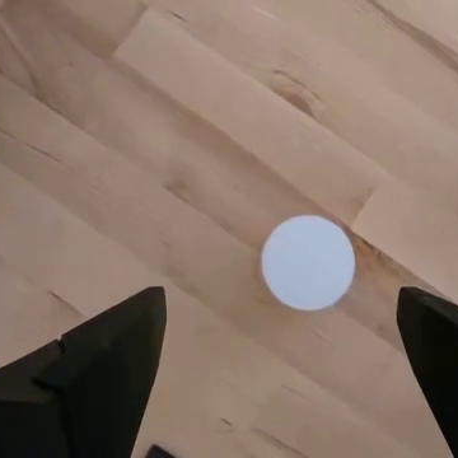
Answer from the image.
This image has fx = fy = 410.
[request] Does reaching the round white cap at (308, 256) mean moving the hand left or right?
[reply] right
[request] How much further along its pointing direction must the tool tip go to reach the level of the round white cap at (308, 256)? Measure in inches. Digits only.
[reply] 3.2
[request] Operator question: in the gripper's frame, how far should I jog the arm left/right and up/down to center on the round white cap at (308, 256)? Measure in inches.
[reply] 0.7 to the right, 0.9 down
